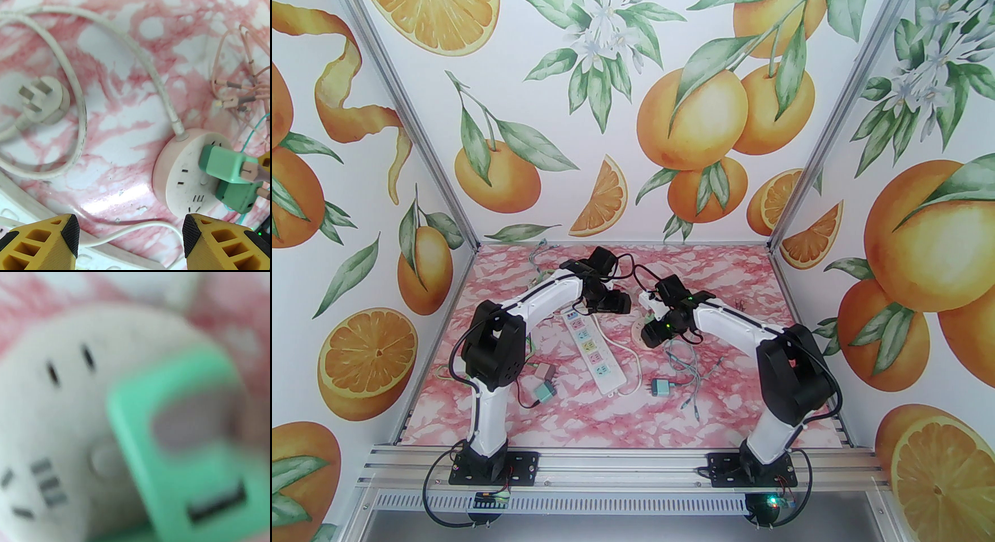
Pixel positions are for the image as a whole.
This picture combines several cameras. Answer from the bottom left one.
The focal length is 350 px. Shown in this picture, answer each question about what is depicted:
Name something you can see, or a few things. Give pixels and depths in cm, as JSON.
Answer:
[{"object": "light plug", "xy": [194, 451], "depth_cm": 7.3}, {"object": "socket", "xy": [48, 430], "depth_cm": 11.1}]

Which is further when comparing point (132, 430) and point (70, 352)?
point (70, 352)

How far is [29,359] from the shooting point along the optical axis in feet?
0.360

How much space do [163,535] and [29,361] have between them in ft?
0.229

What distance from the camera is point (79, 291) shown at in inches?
5.34

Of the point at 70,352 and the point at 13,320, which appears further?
the point at 13,320

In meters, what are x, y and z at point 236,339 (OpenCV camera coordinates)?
(0.041, -0.027, 0.134)

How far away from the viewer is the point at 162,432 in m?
0.074

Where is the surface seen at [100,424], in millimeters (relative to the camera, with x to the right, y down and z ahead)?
(-11, 6, 110)

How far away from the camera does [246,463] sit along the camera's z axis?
0.239 feet

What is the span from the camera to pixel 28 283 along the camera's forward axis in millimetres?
136

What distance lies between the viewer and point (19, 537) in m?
0.115

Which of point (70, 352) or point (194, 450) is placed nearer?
point (194, 450)

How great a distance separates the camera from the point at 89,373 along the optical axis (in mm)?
109

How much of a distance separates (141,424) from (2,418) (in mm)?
58

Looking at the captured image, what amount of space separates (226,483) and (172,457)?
1.4cm

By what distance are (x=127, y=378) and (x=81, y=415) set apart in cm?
1.9

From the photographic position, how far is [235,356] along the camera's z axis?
135mm
